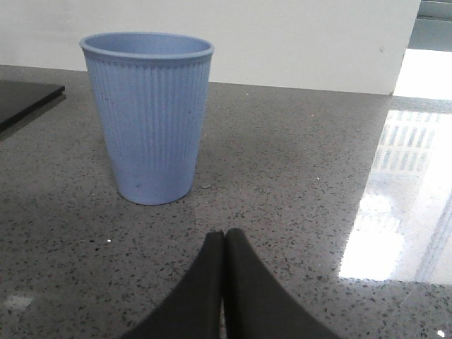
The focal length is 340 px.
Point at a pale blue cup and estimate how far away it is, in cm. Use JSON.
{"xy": [150, 116], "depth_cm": 20.8}
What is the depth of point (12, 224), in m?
0.221
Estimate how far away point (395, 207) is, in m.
0.269
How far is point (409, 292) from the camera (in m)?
0.195
